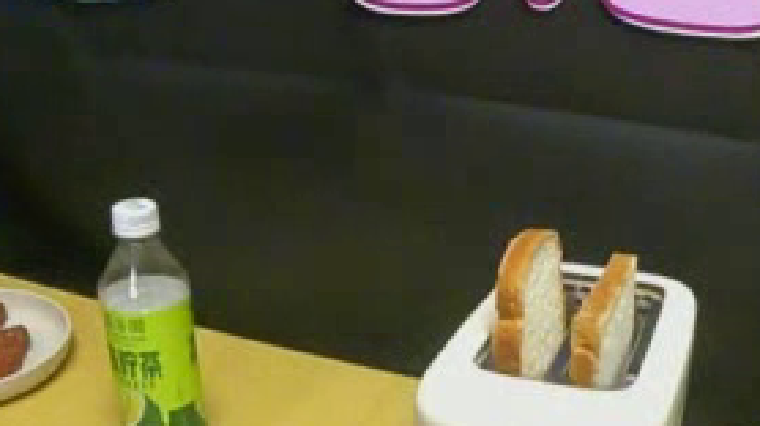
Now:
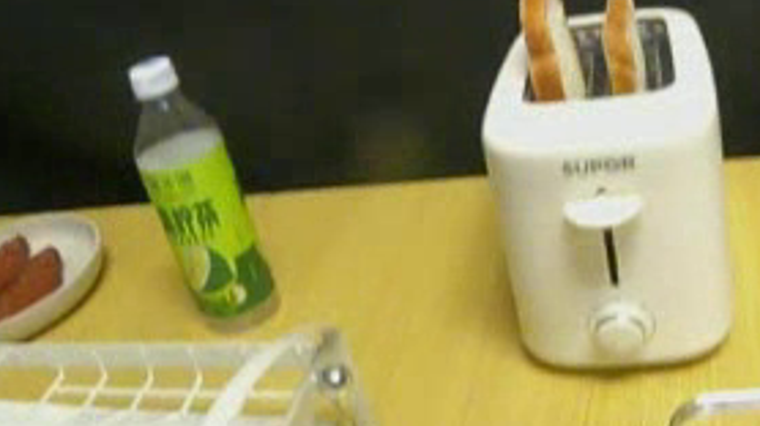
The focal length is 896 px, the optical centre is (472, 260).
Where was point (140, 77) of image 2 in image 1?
[124, 215]
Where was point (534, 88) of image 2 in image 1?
[489, 352]
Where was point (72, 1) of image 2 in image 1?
[114, 90]
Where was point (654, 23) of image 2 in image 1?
[651, 292]
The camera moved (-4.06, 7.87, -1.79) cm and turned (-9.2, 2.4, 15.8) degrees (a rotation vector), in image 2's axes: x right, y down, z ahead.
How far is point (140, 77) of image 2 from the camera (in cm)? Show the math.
Same point in image 1: (124, 215)
Lens distortion: too large to triangulate
Depth ≈ 50.8 cm
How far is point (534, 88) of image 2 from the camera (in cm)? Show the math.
Same point in image 1: (489, 352)
Lens distortion: too large to triangulate
Depth ≈ 47.4 cm
